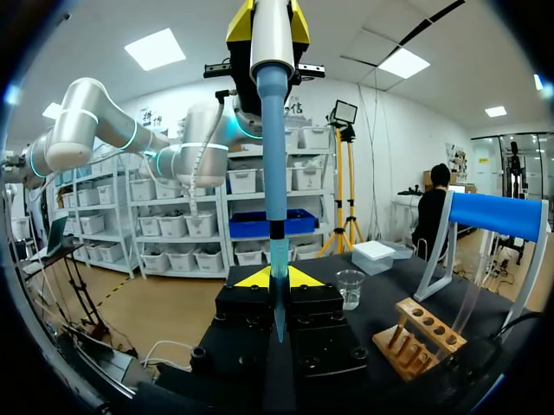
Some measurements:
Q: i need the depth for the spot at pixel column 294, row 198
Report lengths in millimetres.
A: 2357mm
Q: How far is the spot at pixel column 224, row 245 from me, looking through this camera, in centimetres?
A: 176.4cm
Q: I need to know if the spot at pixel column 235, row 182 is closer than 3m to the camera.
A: yep
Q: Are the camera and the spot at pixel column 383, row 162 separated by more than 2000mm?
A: yep
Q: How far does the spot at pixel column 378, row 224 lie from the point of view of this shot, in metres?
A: 2.517m
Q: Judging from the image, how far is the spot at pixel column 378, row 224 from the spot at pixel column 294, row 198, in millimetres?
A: 1395mm
